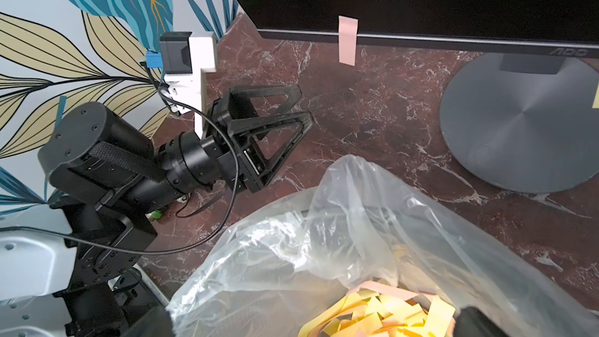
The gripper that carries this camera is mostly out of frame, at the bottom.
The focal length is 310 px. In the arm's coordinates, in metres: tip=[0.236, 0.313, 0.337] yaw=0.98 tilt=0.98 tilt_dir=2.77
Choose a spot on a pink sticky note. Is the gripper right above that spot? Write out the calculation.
Pink sticky note: pixel (345, 22)
Where the gripper would land: (393, 322)
Gap right in the image ≈ -0.005 m
Gap up in the image ≈ 0.248 m
Image right, in the arm's axes = (cos(yaw), sin(yaw)) = (cos(0.98), sin(0.98)) = (0.557, 0.830)
Image up, in the arm's axes = (-sin(yaw), cos(yaw)) = (-0.830, 0.557)
Move = gap right * image right + gap up * image up = -0.005 * (0.557, 0.830) + 0.248 * (-0.830, 0.557) = (-0.209, 0.134) m
Target = tip + move = (0.236, 0.313) + (-0.209, 0.134) = (0.027, 0.447) m
Length of the move = sqrt((-0.209)^2 + 0.134^2) = 0.248 m
Lined up (within 0.02 m)? 0.248 >= 0.02, so no
